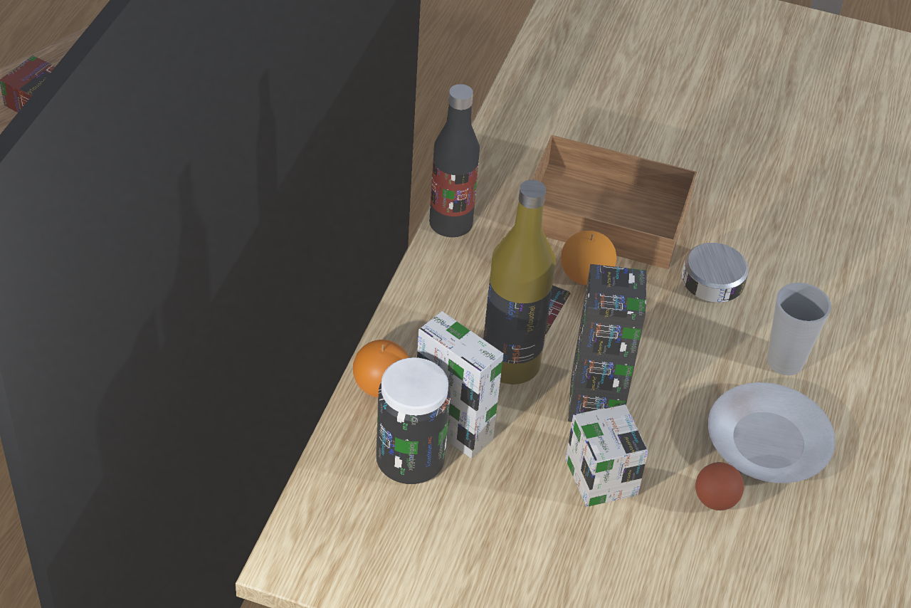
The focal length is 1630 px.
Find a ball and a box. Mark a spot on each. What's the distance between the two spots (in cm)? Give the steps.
Ball: at (719, 486), depth ≈ 189.3 cm
Box: at (608, 338), depth ≈ 189.1 cm
Gap in the image plane ≈ 21.5 cm
Depth gap = 189.3 - 189.1 = 0.2 cm
Straight-line distance = sqrt(gap in the image plane^2 + depth gap^2) = sqrt(21.5^2 + 0.2^2) = 21.5 cm
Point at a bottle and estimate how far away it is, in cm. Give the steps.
Location: (455, 168)
Opposite edges: (433, 159), (478, 162)
Size in the image = sqrt((478 - 433)^2 + (162 - 159)^2) = 45 px
Physical size ≈ 5.8 cm
Depth = focal length * physical size / size in the image = 1630 * 5.8 / 45 = 210.1 cm
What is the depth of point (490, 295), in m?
1.963
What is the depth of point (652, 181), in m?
2.287
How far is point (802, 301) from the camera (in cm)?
205.4
